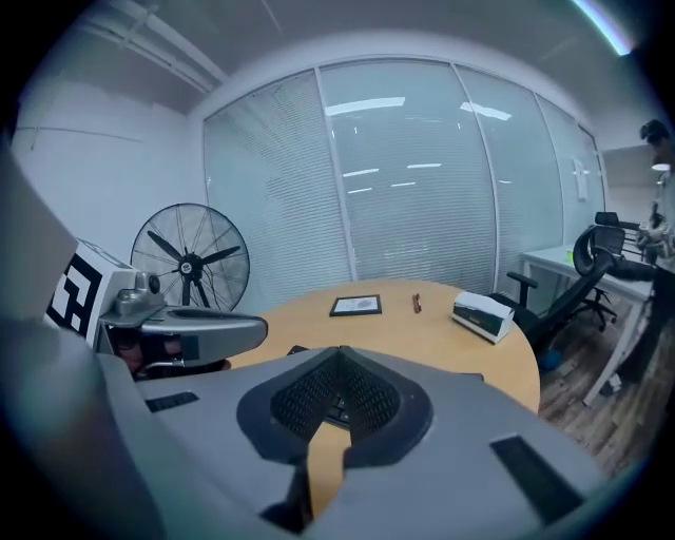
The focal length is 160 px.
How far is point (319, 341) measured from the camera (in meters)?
0.454

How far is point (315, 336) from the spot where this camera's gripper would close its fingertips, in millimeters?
411

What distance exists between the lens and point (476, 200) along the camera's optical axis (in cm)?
79.3

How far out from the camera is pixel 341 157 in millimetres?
843

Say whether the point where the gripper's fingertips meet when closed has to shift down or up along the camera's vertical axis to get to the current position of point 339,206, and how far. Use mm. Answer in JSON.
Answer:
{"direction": "up", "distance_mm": 426}

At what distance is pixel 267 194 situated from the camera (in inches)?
37.30

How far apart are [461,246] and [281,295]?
128.8cm

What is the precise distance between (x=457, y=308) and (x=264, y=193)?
1.177 m

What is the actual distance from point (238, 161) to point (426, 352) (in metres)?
1.452

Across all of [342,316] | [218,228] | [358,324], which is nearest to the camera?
[358,324]

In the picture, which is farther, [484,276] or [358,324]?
[484,276]

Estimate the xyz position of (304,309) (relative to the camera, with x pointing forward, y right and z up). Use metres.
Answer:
(0.676, -0.150, -0.182)

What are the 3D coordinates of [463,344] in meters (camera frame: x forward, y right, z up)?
(0.319, 0.315, -0.193)

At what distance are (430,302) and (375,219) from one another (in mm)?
568

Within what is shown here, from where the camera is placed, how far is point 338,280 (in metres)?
1.038

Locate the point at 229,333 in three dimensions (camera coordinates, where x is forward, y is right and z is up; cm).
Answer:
(9.6, -7.8, -4.7)

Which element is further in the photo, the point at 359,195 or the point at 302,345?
the point at 359,195

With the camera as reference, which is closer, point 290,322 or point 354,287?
point 290,322

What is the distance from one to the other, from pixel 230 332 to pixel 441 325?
20.25 inches

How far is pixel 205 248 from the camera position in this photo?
2.557ft

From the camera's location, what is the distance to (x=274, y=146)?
33.72 inches

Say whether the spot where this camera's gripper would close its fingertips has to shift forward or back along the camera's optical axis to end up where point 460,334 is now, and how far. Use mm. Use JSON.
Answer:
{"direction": "forward", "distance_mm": 246}

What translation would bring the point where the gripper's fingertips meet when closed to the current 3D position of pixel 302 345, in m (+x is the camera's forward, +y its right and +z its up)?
(0.338, -0.102, -0.179)

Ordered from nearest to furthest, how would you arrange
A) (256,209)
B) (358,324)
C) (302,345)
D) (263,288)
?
(302,345)
(358,324)
(256,209)
(263,288)

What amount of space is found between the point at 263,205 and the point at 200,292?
69.2 centimetres

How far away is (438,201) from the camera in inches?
32.96

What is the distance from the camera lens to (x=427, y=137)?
0.740 m
